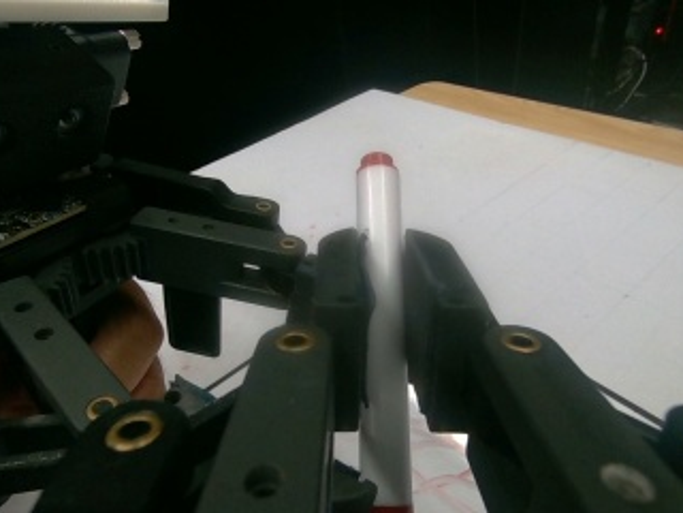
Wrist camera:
Depth of the spot at (402, 332) from the viewer (mm)? 90 millimetres.
Who's farther from the camera here, the spot at (227, 313) or the spot at (237, 274)? The spot at (227, 313).
what's the real distance the spot at (402, 332) to the spot at (485, 37)
Report lengths in mm. 1430 millimetres.
please estimate depth for the spot at (474, 231)
Report lengths in mm. 326 millimetres.
Depth estimate for the spot at (485, 37), please. Report lengths in mm. 1308 millimetres.
Is the spot at (299, 268) farther from the camera than the spot at (523, 456), or is it the other way around? The spot at (299, 268).
